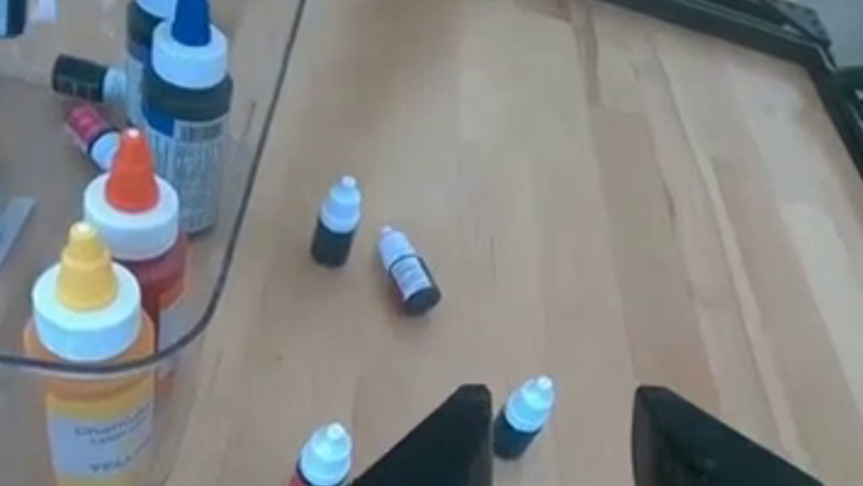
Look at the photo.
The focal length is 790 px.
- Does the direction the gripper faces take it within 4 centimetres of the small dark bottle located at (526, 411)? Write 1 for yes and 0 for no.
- 0
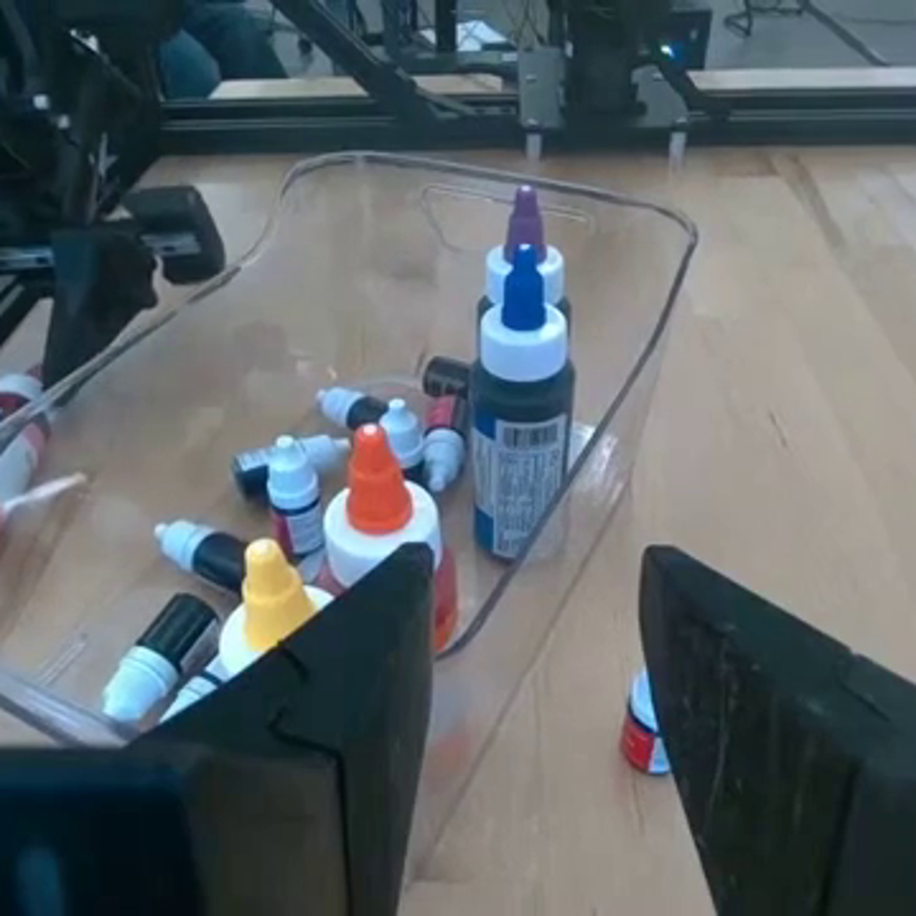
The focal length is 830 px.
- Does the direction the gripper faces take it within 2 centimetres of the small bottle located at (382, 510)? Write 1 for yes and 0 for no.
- 0
